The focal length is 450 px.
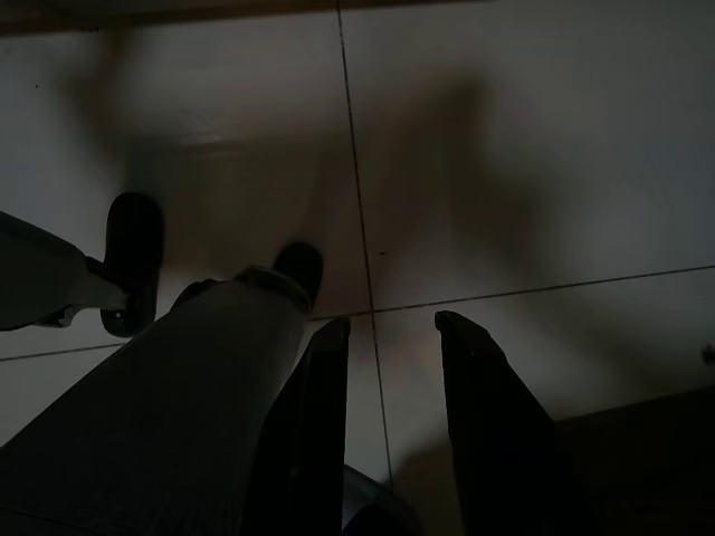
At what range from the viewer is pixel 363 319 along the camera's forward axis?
0.655 m

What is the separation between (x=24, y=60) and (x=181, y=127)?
0.702 ft

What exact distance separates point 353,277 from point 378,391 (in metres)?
0.176

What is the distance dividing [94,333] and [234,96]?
1.262 feet

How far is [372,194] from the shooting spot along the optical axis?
0.635 meters

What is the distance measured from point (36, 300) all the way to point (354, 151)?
1.348ft

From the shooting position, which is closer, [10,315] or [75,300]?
[10,315]

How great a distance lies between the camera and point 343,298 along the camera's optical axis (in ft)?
2.146

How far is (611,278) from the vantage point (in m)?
0.709

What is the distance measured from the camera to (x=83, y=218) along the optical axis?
0.622 m

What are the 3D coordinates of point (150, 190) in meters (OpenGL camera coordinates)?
(-0.286, 0.097, -0.626)

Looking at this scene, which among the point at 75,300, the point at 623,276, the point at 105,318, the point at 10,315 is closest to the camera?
the point at 10,315

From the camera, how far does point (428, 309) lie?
2.168ft

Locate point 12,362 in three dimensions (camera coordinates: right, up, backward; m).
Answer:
(-0.474, -0.143, -0.620)

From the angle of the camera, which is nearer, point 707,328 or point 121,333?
point 121,333

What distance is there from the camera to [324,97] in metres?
0.624

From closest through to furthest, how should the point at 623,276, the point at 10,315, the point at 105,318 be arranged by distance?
the point at 10,315 < the point at 105,318 < the point at 623,276

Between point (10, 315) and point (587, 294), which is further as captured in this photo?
point (587, 294)

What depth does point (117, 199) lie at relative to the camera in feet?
2.024

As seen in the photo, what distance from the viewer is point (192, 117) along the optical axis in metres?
0.618

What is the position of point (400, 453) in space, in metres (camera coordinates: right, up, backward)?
(0.069, -0.298, -0.687)

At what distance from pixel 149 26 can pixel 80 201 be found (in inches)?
10.03

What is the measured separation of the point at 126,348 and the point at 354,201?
1.639ft
